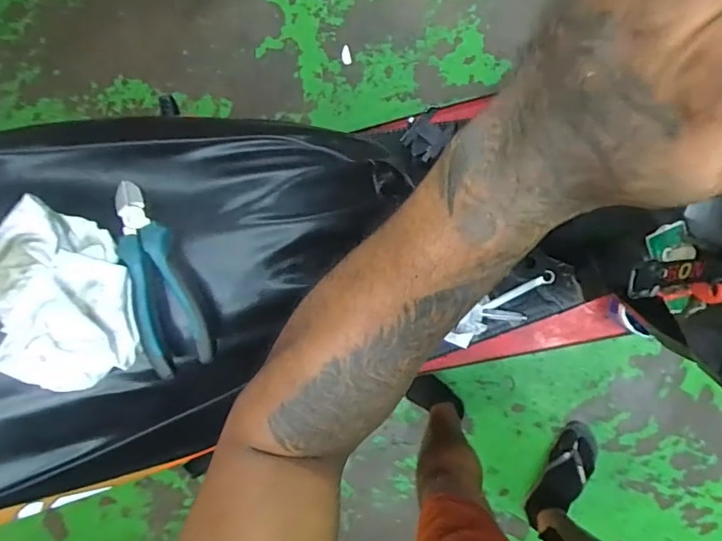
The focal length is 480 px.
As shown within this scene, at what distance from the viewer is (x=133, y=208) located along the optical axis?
37.6 cm

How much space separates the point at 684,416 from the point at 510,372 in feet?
1.364

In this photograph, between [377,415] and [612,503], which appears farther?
[612,503]

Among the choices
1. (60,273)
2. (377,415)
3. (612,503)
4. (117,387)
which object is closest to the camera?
(377,415)

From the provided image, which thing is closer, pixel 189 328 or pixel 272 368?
pixel 272 368

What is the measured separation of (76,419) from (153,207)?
19.0 cm

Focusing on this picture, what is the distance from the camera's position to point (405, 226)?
22.9 centimetres

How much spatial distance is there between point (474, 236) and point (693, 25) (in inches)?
4.17

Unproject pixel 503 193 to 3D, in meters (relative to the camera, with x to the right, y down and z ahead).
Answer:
(0.057, -0.031, 0.192)

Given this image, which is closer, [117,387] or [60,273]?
[60,273]

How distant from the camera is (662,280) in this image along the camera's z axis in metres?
0.393

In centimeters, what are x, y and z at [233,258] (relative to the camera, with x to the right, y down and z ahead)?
(-9.7, -0.9, 37.0)

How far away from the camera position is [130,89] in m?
1.446

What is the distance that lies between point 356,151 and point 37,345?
0.989 ft

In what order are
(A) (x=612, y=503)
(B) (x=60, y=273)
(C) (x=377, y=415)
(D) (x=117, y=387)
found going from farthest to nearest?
(A) (x=612, y=503) → (D) (x=117, y=387) → (B) (x=60, y=273) → (C) (x=377, y=415)

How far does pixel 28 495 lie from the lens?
1.400 ft

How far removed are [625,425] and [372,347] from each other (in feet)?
3.911

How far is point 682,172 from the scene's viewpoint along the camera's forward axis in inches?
5.23

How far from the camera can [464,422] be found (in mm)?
1270

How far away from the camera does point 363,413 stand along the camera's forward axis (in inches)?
10.64

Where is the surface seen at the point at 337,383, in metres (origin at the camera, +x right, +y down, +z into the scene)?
(-0.012, 0.060, 0.258)

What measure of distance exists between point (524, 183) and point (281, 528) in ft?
0.684

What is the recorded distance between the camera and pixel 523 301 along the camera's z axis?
2.738ft
